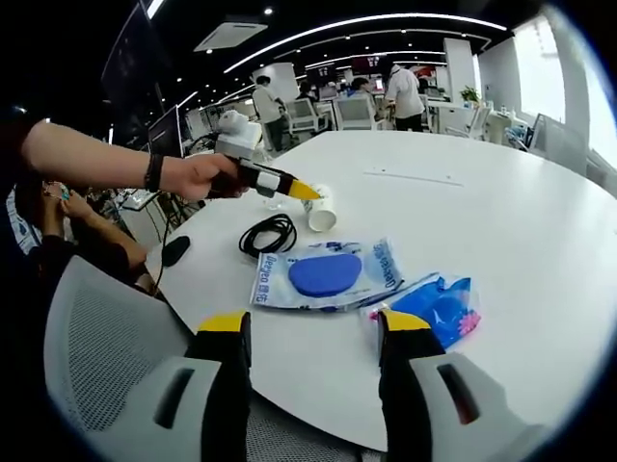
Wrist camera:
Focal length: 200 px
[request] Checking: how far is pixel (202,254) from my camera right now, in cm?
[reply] 41.0
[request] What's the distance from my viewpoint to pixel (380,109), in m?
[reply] 2.298
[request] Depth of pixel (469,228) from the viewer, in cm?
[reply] 29.7
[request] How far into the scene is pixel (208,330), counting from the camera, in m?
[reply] 0.081
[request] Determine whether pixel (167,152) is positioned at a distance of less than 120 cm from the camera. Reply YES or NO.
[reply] YES.
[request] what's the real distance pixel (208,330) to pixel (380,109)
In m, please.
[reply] 2.927
